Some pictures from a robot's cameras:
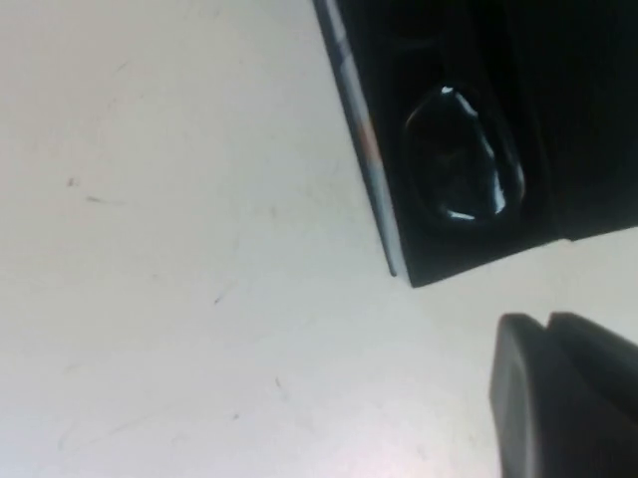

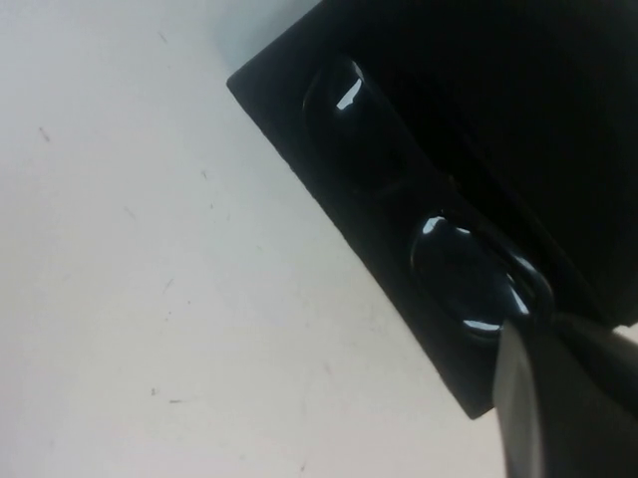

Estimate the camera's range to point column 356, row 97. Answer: 10.4 inches
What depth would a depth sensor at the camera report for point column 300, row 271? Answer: 11.5 inches
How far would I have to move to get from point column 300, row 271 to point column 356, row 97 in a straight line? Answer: 3.4 inches
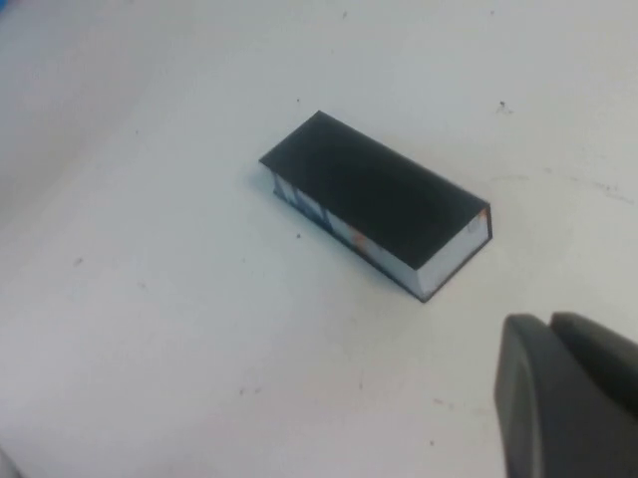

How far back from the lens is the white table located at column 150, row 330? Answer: 18.3 inches
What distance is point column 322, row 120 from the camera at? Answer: 19.4 inches
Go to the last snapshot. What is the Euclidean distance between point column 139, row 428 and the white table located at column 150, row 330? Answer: 3.1 inches
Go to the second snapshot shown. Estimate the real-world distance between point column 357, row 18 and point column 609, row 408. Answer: 8.9 inches
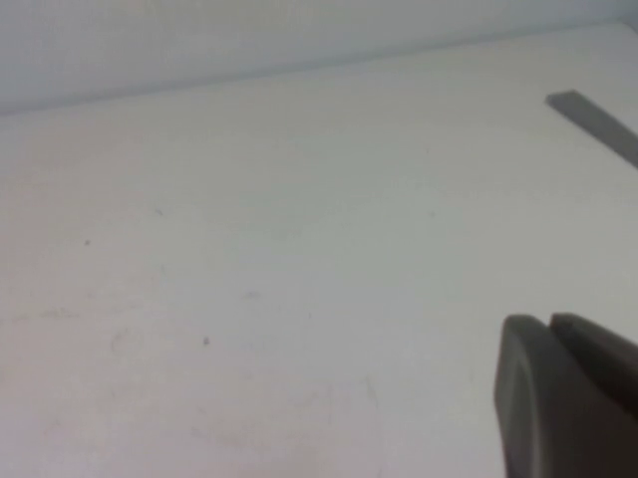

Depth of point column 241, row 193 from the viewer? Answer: 18.9 inches
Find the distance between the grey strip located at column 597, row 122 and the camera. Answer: 19.5 inches
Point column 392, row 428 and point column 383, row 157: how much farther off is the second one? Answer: 7.9 inches
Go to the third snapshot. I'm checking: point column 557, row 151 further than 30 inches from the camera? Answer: No
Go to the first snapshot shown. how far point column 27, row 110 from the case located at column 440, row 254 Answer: 7.4 inches
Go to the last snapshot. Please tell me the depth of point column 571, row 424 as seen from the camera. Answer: 3.0 inches
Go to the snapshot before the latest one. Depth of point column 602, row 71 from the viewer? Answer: 19.3 inches
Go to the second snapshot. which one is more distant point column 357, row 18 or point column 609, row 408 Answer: Point column 357, row 18
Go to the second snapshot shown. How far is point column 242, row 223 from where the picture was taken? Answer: 11.8 inches
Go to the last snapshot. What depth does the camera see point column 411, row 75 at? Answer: 24.0 inches
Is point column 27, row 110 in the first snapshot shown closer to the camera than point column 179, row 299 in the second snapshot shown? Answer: Yes
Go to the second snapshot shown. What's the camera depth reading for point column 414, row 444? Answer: 10.9 inches
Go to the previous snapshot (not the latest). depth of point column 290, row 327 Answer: 16.9 inches
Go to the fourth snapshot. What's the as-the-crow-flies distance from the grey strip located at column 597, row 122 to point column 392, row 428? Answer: 13.2 inches
